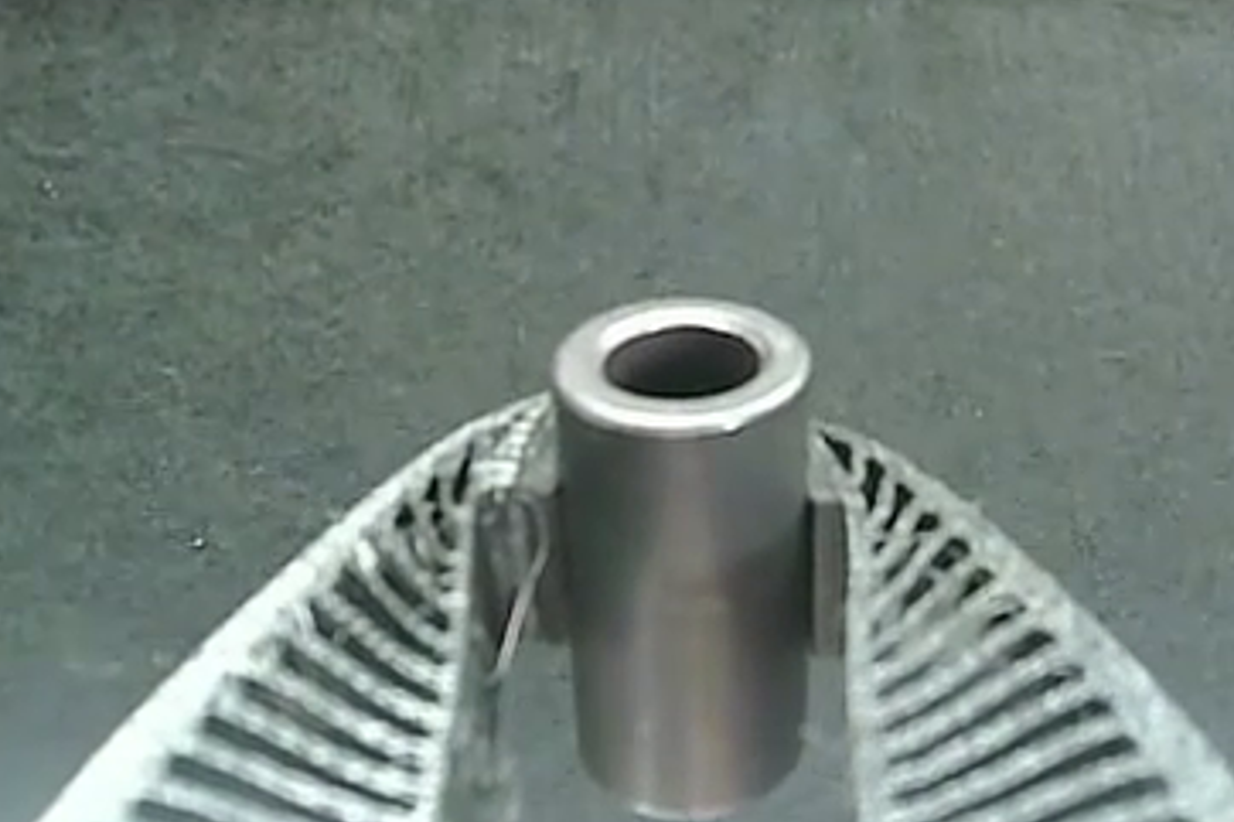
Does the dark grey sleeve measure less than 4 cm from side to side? yes
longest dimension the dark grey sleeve around 4.2 cm
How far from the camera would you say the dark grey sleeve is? around 11.7 cm
